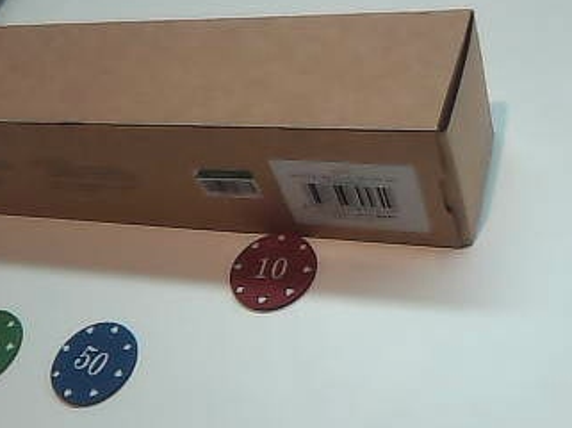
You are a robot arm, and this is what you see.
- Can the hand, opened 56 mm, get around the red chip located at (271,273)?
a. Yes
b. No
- a
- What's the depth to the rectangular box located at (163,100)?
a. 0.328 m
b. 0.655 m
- a
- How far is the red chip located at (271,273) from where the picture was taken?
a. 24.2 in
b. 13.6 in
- b
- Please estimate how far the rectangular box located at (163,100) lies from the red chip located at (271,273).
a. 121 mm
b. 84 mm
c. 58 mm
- b
